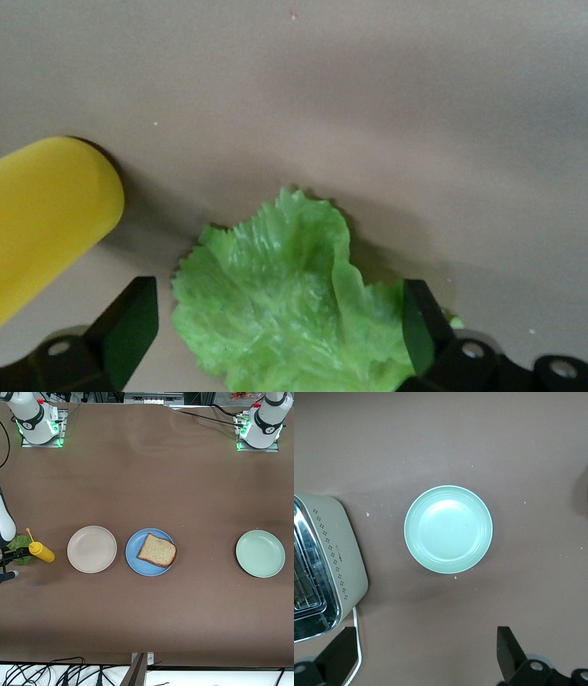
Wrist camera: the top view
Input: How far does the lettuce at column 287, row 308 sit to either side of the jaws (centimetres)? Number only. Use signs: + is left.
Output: -0.2
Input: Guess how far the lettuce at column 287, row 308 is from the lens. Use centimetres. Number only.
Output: 15.8
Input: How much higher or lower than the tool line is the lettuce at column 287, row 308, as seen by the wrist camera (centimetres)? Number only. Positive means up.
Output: -0.4
